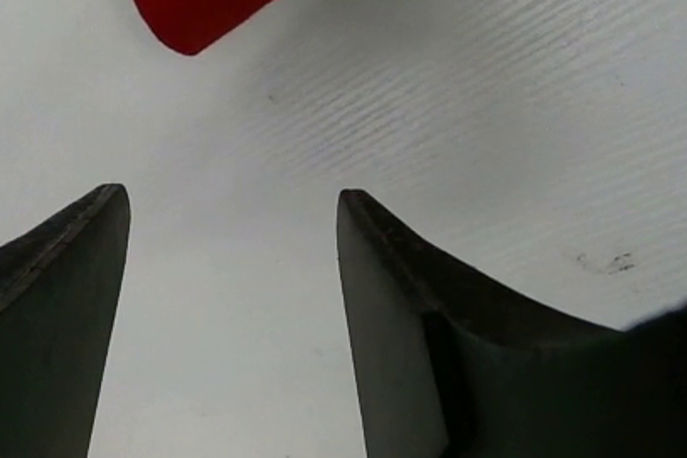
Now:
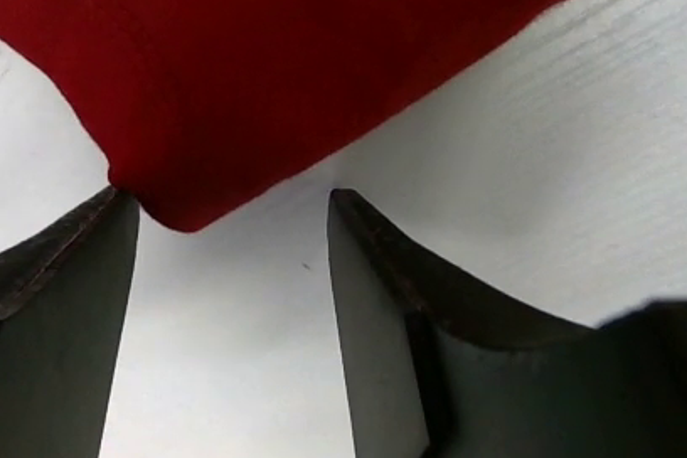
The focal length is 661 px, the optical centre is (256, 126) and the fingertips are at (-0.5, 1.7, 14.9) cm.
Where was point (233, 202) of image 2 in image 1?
[228, 25]
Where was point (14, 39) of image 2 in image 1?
out of view
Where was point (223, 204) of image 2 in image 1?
[221, 25]
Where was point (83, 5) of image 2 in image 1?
out of view
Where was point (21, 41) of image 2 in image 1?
out of view
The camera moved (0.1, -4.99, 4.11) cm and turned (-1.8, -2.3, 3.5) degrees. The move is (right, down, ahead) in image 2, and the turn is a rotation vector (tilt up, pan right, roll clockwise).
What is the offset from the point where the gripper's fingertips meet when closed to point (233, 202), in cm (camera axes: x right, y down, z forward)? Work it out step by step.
Same point in image 1: (228, 25)
Lens distortion: small
Corrected for the turn = (228, 25) rotated by (1.8, 2.3, -3.5) degrees = (248, 5)
Parallax in y = 5 − 202 = -197 px
Pixels from centre = 5 − 126 = -121 px
Depth = (focal length × move down − pixels from centre × move ahead) ÷ parallax = (661 × (-4.99) − (-121) × 4.11) ÷ (-197) = (-3298.39 − (-497.31)) ÷ (-197) = -2801.08 ÷ (-197) = 14.2 cm
Right of the camera = (x − centre x) × depth ÷ focal length = (233 − 256) × 14.2 ÷ 661 = -0.5 cm
Down from the camera = (y − centre y) × depth ÷ focal length = (202 − 126) × 14.2 ÷ 661 = 1.6 cm
Offset = (right, down, depth) − fingertips = (-0.5, 1.6, 14.2) − (-0.5, 1.7, 14.9) = (0.0, -0.1, -0.7) cm
Would the fingertips close on that exact spot? yes
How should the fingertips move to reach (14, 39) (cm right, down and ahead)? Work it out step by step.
Same point in image 1: out of view, so can't triangulate
Depth by eye ≈ 14.0 cm
Right of the camera = (x − centre x) × depth ÷ focal length = (14 − 256) × 14.0 ÷ 661 = -5.1 cm
Down from the camera = (y − centre y) × depth ÷ focal length = (39 − 126) × 14.0 ÷ 661 = -1.8 cm
Offset = (right, down, depth) − fingertips = (-5.1, -1.8, 14.0) − (-0.5, 1.7, 14.9) = (-4.6, -3.5, -0.9) cm
Would the fingertips close on that exact spot? no
